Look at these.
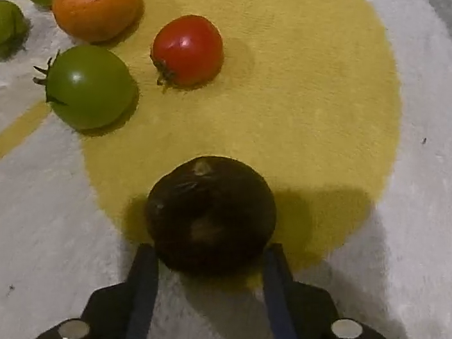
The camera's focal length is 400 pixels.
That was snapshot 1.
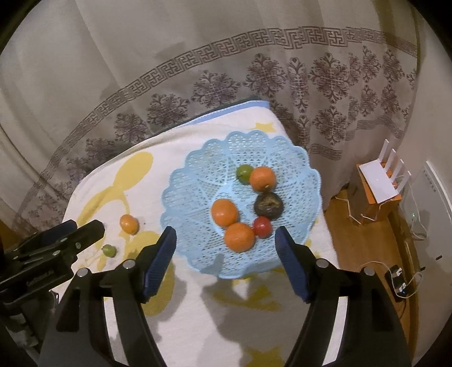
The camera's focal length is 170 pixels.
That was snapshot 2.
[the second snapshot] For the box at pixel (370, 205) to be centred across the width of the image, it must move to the left.
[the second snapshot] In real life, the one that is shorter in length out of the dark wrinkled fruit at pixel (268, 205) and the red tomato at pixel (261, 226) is the red tomato.
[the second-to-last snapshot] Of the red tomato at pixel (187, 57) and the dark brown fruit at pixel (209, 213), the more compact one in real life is the red tomato.
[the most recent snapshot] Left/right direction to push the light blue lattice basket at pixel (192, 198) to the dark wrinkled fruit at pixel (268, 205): right.
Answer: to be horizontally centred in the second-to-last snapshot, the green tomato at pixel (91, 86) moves right.
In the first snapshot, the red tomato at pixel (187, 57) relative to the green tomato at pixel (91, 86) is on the right.
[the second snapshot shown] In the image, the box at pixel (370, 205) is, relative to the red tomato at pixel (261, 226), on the right.
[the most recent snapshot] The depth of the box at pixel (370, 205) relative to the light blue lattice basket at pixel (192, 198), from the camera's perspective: farther.
